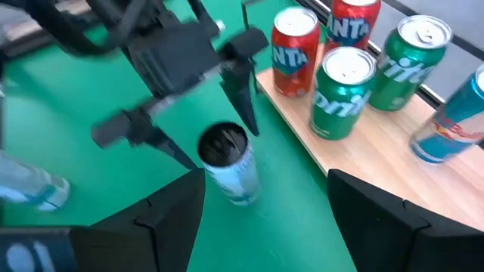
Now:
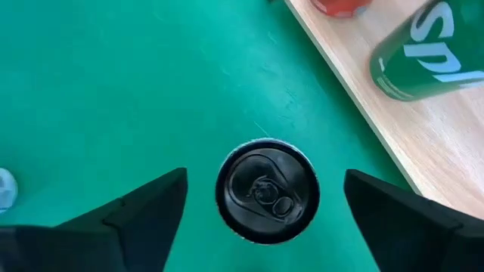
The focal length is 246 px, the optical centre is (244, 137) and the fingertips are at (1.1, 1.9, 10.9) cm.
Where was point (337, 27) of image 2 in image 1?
[292, 103]
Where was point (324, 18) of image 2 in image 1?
[284, 98]
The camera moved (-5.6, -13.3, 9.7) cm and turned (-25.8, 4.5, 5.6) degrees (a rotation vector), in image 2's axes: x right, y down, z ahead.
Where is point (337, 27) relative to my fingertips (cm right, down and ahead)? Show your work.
Same point in image 1: (292, 103)
Lens distortion: small
Without the rotation = (292, 103) rotated by (25.8, -4.5, -5.6) degrees = (269, -30)
Parallax in x = 269 − 337 = -68 px
Pixels from centre = 269 − 244 = 25 px
Depth = (focal length × move right − pixels from centre × move ahead) / parallax = (246 × (-5.6) − 25 × 9.7) / (-68) = (-1377.6 − 242.5) / (-68) = -1620.1 / (-68) = 23.8 cm
Right of the camera ≈ 9.1 cm
Down from the camera ≈ -10.8 cm
From the fingertips = (right, down, depth) − fingertips = (9.1, -10.8, 23.8) − (1.1, 1.9, 10.9) = (8.0, -12.7, 12.9) cm
Between the fingers? no
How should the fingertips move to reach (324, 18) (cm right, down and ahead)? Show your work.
Same point in image 1: (284, 98)
Lens distortion: small
Without the rotation = (284, 98) rotated by (25.8, -4.5, -5.6) degrees = (259, -37)
Parallax in x = 259 − 324 = -65 px
Pixels from centre = 259 − 244 = 15 px
Depth = (focal length × move right − pixels from centre × move ahead) / parallax = (246 × (-5.6) − 15 × 9.7) / (-65) = (-1377.6 − 145.5) / (-65) = -1523.1 / (-65) = 23.4 cm
Right of the camera = (x − centre x) × depth / focal length = (324 − 244) × 23.4 / 246 = 7.6 cm
Down from the camera = (y − centre y) × depth / focal length = (18 − 137) × 23.4 / 246 = -11.3 cm
From the fingertips = (right, down, depth) − fingertips = (7.6, -11.3, 23.4) − (1.1, 1.9, 10.9) = (6.5, -13.2, 12.5) cm
Between the fingers? no
